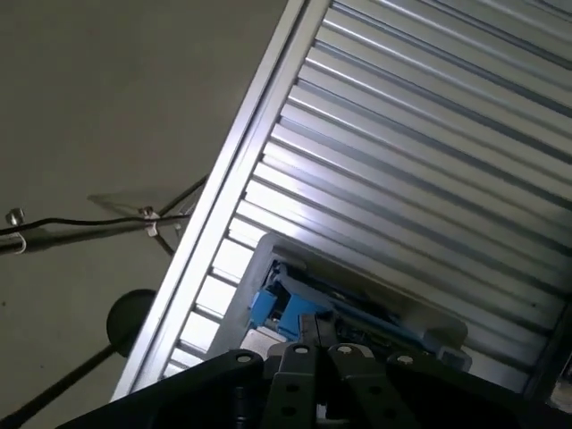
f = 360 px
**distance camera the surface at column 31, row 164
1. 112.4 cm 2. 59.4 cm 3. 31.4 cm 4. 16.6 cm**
1

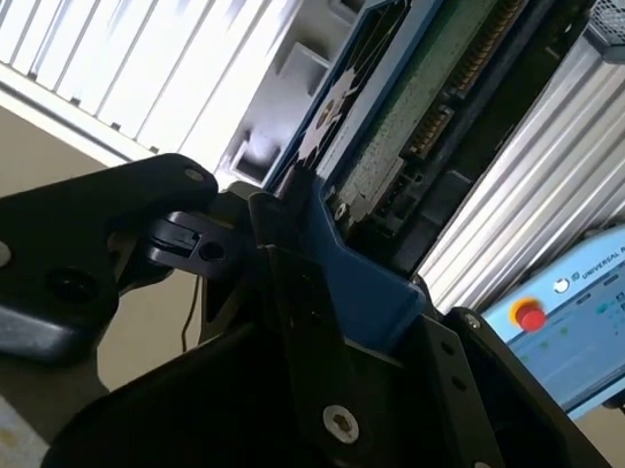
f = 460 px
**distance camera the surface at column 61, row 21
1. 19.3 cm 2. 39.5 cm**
2

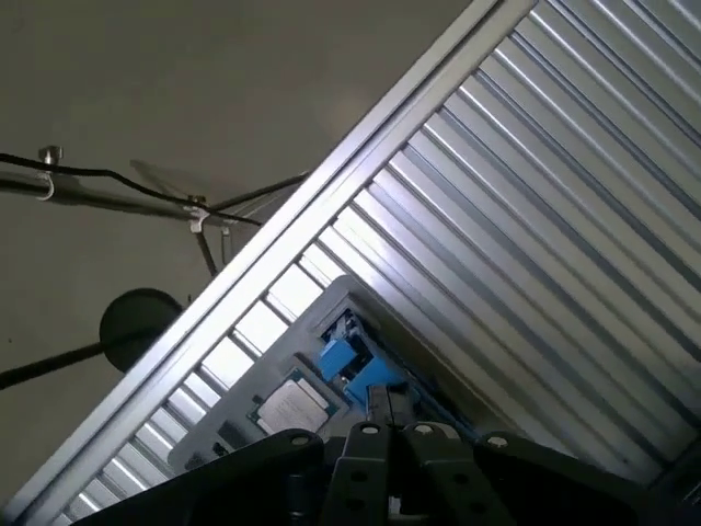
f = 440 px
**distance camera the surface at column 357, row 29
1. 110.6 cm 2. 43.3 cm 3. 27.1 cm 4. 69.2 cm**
1

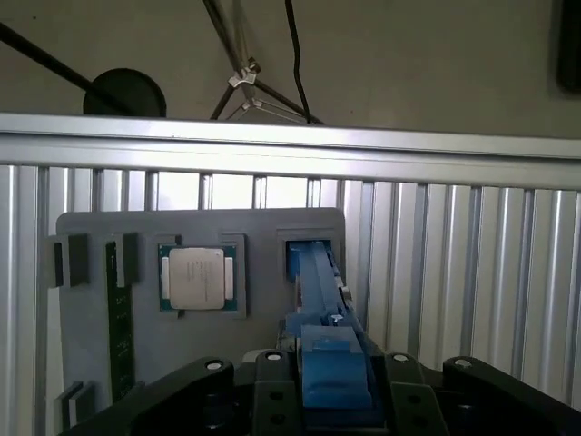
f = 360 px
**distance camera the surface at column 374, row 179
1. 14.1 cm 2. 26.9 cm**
2

